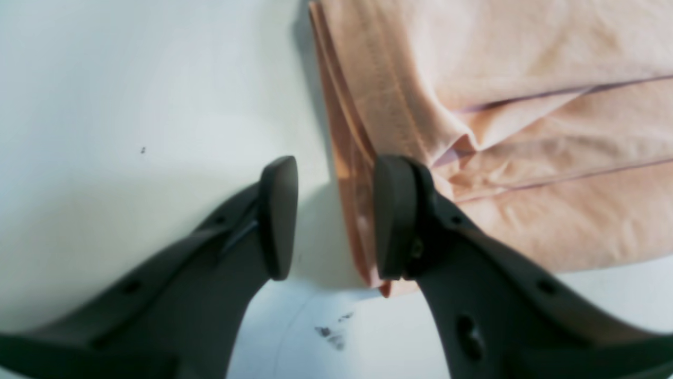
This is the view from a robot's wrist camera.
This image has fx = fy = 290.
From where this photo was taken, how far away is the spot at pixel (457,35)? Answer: 13.9 centimeters
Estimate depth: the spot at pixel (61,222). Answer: 15.3 centimeters
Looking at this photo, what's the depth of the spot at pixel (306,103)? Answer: 15.0 centimeters
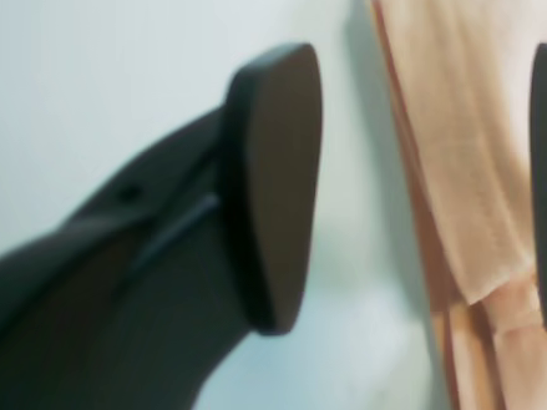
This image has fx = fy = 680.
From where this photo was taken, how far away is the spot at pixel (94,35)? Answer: 23.1 centimeters
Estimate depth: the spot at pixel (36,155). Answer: 23.5 centimeters
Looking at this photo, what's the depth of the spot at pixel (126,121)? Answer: 22.4 centimeters
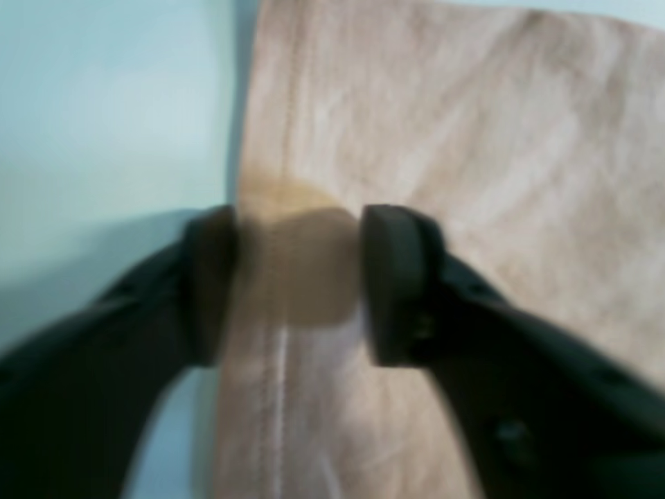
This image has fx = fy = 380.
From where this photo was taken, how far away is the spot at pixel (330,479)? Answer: 11.7 centimeters
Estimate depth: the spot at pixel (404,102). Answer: 13.9 centimeters
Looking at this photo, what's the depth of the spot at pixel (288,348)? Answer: 11.9 centimeters
